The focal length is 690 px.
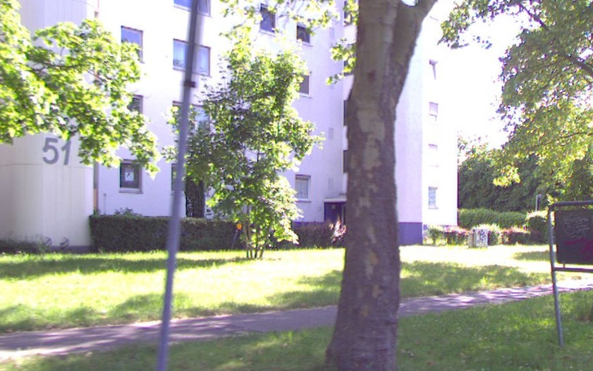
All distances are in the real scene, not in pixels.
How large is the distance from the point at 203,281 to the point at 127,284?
6.41 ft

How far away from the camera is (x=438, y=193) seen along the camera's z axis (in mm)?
47160

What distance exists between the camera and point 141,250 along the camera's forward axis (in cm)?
2056

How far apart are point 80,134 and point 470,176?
6041cm

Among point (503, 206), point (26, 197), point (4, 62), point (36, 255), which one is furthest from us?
point (503, 206)

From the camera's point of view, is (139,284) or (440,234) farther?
(440,234)

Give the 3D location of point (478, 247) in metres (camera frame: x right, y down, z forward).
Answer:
(8.35, 2.73, 31.56)

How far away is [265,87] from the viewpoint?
2222 centimetres

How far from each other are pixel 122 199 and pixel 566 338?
24094 millimetres

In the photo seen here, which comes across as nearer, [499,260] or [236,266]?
[236,266]

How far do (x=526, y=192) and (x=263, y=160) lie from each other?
4570cm

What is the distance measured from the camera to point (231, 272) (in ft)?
55.2

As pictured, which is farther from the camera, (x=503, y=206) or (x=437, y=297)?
(x=503, y=206)

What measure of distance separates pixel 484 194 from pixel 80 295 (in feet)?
189

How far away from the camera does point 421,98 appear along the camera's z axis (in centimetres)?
3846

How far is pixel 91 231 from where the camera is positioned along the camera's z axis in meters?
24.2

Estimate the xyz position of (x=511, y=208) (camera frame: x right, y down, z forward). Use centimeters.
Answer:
(1923, 196, 6188)

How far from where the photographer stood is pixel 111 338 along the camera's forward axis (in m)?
8.29

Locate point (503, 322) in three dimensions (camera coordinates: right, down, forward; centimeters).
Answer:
(307, 195, 1020)

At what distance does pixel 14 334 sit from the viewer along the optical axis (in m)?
8.33

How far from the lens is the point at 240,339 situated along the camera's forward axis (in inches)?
310

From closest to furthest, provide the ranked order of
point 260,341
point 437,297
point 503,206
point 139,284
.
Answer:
point 260,341, point 139,284, point 437,297, point 503,206

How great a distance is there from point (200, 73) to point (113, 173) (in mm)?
26272
